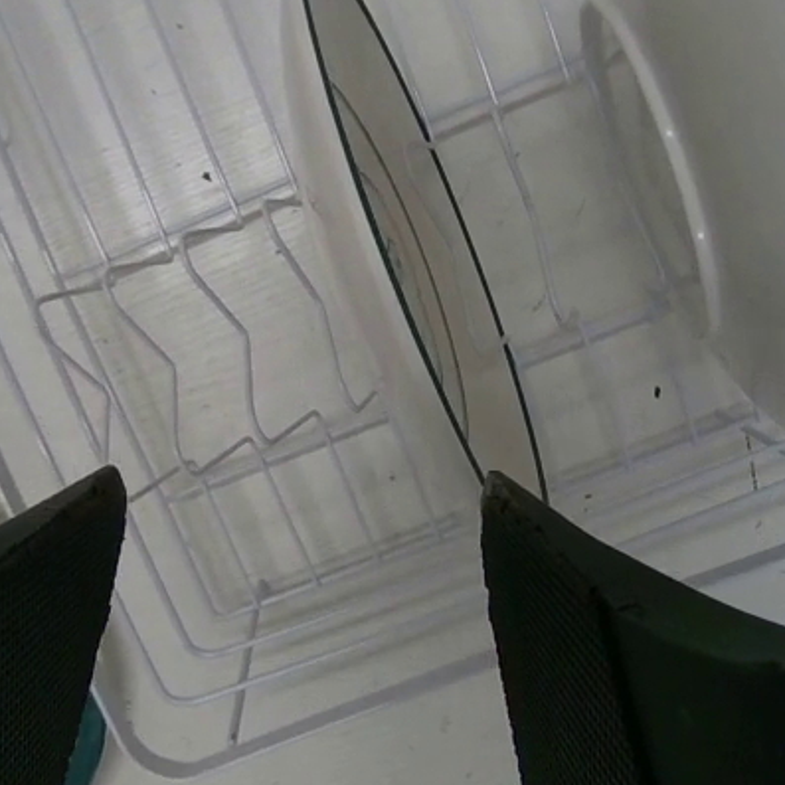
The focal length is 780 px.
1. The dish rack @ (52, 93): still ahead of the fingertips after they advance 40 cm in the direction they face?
no
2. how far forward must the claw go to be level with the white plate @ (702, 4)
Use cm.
approximately 8.1 cm
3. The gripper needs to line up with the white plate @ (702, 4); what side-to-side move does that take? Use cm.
8.1 cm right
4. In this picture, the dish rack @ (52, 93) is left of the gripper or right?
left
